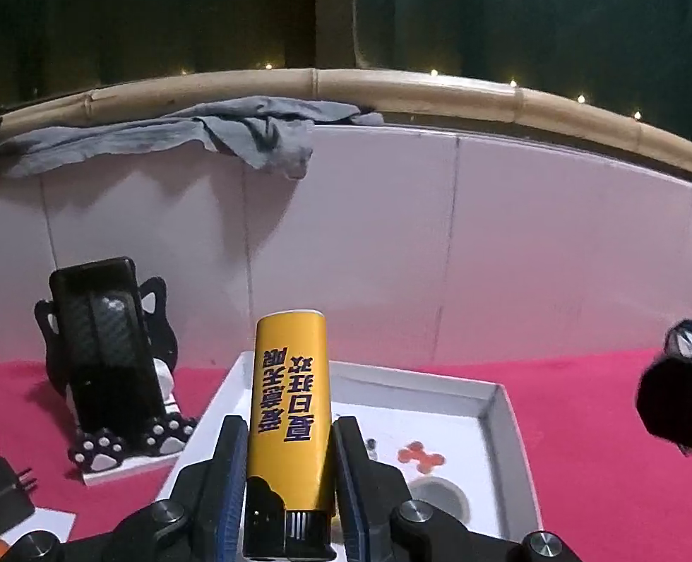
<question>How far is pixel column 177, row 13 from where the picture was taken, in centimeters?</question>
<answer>roughly 40.5 centimeters</answer>
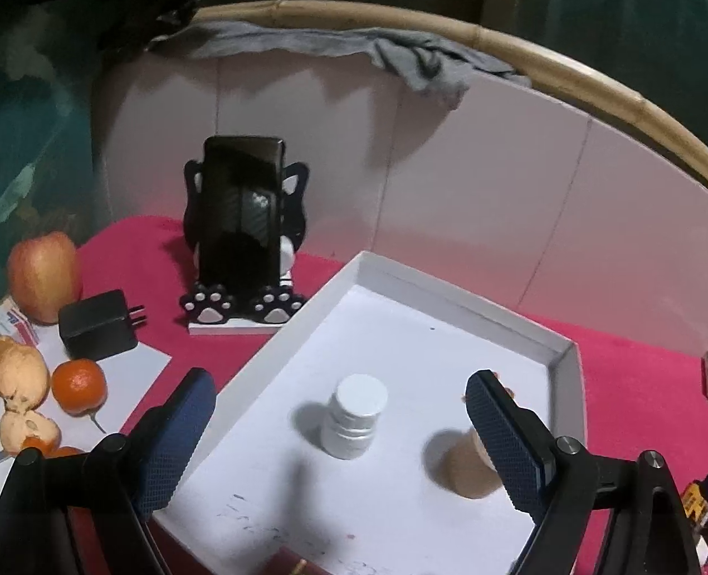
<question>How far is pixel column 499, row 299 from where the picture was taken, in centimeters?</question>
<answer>roughly 38.9 centimeters</answer>
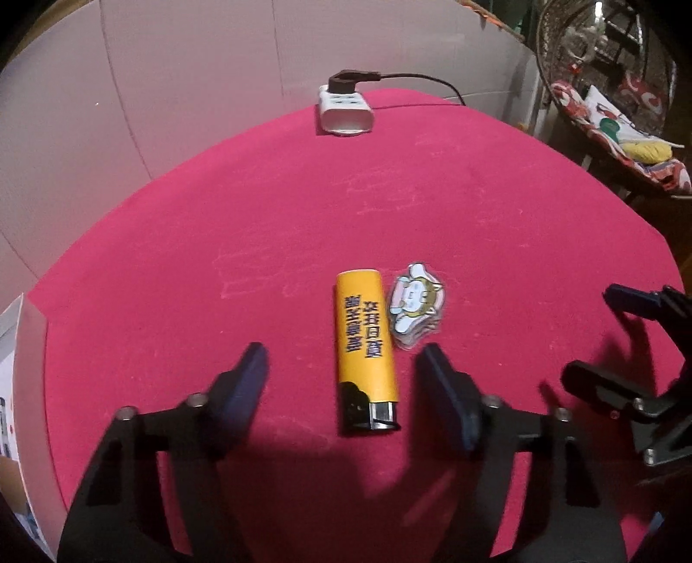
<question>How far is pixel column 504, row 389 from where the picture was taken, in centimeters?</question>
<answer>roughly 10.7 centimeters</answer>
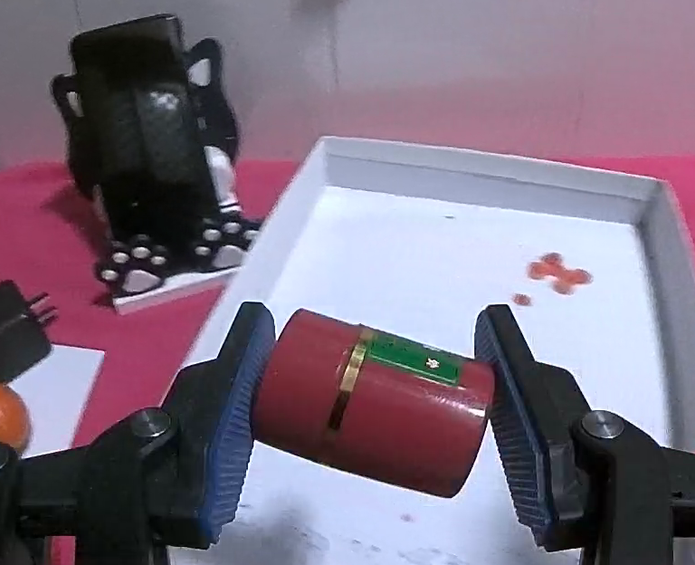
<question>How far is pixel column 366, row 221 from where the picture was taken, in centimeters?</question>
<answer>roughly 38.2 centimeters</answer>
